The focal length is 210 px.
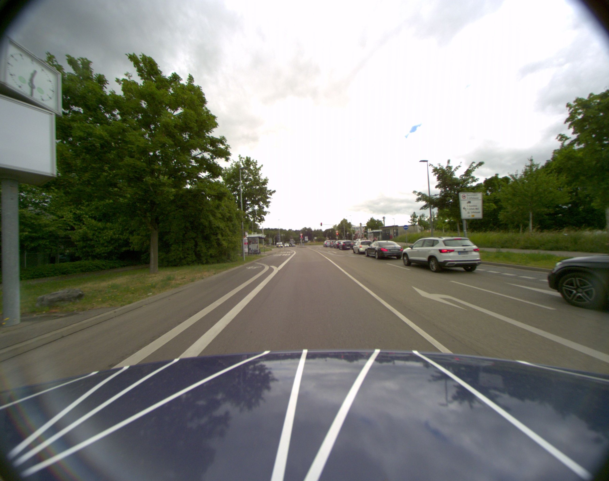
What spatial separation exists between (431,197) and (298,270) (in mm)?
12615

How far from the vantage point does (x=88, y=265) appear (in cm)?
1478

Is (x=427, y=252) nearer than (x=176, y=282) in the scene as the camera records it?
No

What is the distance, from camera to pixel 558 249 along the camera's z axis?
13.8 meters

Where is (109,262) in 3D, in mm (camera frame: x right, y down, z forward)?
(-14915, 1505, 16274)

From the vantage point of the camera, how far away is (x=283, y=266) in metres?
14.8

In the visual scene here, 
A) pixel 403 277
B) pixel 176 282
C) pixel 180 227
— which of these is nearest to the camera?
pixel 176 282

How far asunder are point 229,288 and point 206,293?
0.83m

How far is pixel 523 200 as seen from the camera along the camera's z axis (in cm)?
1786

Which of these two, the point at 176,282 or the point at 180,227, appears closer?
the point at 176,282

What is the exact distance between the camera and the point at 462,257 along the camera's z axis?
8903 mm

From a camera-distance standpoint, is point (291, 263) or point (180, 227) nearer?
point (180, 227)

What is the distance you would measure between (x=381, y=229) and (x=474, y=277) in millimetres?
46425

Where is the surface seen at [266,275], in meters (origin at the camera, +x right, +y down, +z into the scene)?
(-2.04, 1.66, 11.04)

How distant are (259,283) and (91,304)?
499cm

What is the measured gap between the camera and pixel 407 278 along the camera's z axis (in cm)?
924

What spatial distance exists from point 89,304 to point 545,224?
32.2 meters

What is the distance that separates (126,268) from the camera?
675 inches

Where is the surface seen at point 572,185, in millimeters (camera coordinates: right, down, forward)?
(10645, -2289, 8538)

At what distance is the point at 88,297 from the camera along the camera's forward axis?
645 cm

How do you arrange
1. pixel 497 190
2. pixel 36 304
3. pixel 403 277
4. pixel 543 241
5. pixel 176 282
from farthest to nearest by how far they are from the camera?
pixel 497 190
pixel 543 241
pixel 403 277
pixel 176 282
pixel 36 304

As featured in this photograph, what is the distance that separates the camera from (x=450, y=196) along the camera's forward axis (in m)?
15.5

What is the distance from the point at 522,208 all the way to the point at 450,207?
1052cm
